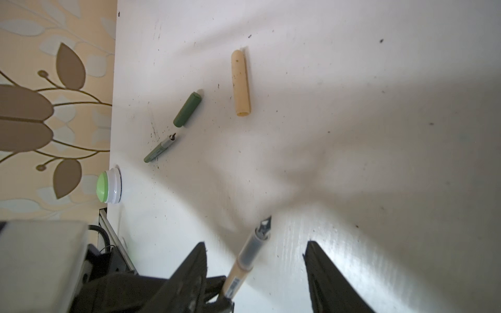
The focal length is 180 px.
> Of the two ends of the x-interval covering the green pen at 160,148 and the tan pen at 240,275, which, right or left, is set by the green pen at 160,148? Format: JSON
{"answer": "left"}
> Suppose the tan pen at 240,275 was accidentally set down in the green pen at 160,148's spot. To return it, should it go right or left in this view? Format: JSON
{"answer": "right"}
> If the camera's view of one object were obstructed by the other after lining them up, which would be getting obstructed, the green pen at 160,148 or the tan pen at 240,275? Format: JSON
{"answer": "the green pen"}
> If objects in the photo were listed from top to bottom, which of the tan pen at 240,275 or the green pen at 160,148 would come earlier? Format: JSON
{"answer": "the green pen"}
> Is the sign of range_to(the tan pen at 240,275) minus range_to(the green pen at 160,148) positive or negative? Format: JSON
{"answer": "negative"}
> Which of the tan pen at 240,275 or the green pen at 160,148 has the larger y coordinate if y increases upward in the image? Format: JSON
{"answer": "the green pen"}
